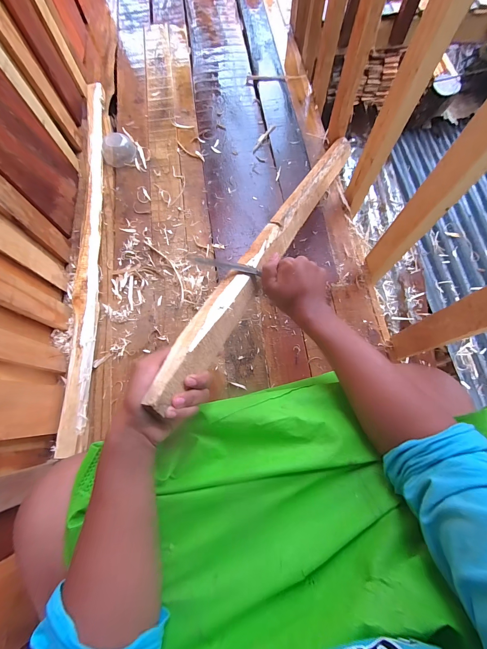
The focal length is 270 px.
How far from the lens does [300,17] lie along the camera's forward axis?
0.852 m

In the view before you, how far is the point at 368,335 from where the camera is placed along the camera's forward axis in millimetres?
586

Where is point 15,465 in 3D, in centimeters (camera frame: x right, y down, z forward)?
(-37.6, 23.3, 44.5)

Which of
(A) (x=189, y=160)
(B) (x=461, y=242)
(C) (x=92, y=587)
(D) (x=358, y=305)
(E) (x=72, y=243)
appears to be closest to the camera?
(C) (x=92, y=587)

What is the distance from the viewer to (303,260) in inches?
16.07

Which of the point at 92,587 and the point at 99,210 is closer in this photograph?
the point at 92,587

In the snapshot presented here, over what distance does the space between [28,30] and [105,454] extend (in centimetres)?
96.2

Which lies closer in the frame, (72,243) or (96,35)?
(72,243)

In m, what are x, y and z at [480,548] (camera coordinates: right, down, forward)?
(0.177, 0.168, 0.201)

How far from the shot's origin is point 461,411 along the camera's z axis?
0.363 m

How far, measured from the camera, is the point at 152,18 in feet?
3.168

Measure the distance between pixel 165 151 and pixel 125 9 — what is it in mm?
735

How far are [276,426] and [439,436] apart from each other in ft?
0.592

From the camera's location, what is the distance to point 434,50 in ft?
1.312

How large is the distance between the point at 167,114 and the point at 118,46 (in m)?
0.375

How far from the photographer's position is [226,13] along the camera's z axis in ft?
3.195

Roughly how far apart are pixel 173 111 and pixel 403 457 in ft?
3.351

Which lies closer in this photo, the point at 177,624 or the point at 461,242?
the point at 177,624

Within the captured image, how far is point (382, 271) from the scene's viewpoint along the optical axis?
0.597m

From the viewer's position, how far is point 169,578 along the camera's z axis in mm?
311

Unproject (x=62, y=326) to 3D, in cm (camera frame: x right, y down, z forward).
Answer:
(-39.0, 0.3, 58.0)

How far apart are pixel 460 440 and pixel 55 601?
0.436 meters

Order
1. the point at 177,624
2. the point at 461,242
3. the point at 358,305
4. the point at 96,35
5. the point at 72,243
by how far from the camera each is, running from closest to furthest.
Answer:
the point at 177,624 → the point at 358,305 → the point at 72,243 → the point at 96,35 → the point at 461,242
